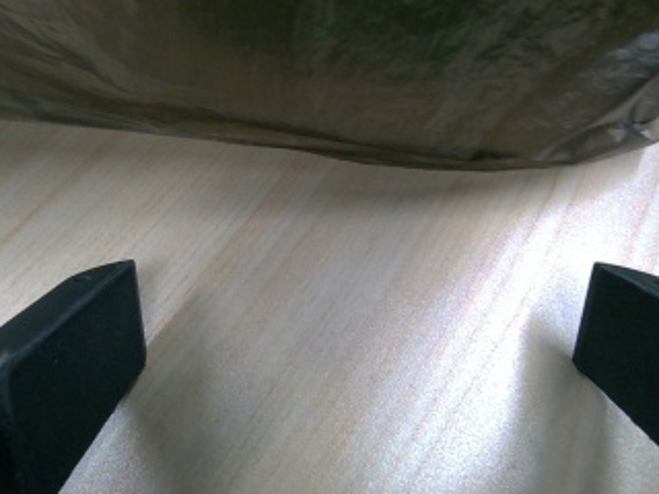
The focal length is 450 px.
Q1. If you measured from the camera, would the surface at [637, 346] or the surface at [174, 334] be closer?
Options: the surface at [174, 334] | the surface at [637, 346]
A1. the surface at [637, 346]

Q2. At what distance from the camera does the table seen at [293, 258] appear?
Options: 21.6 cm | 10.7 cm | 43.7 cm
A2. 10.7 cm

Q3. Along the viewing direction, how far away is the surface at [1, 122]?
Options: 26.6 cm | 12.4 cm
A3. 12.4 cm

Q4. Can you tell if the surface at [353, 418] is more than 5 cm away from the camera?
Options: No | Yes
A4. Yes

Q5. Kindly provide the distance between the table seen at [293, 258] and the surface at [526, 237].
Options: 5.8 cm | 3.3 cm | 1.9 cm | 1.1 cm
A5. 5.8 cm

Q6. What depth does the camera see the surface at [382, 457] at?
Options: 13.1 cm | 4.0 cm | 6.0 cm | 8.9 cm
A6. 8.9 cm

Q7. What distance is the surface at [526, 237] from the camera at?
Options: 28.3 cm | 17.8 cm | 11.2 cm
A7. 11.2 cm

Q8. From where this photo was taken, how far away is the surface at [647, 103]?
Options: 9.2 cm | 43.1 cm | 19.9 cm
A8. 9.2 cm

